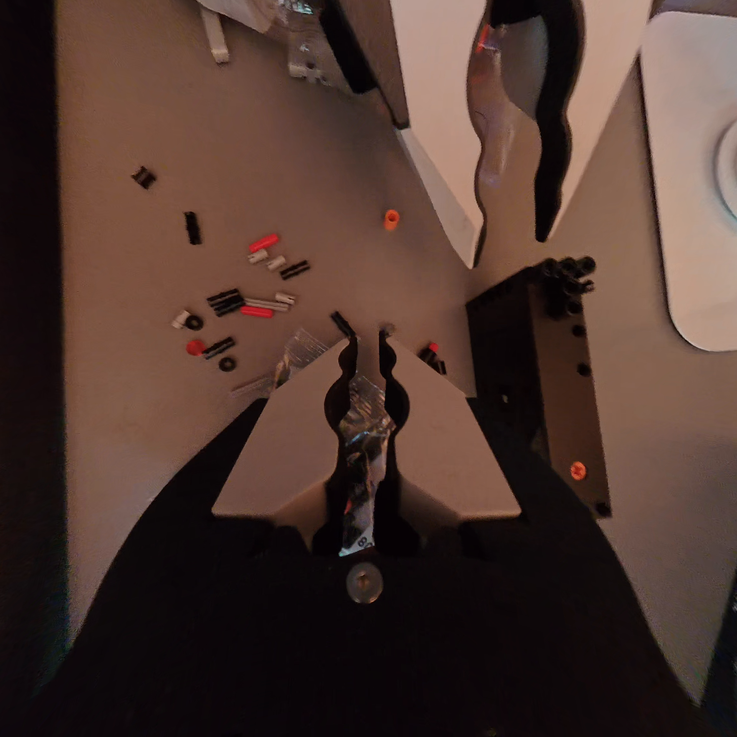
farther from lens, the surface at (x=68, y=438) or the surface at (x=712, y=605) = surface at (x=712, y=605)
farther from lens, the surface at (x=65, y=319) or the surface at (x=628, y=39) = surface at (x=65, y=319)
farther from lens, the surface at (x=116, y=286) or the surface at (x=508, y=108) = surface at (x=508, y=108)
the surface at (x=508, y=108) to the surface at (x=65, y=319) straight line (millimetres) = 272
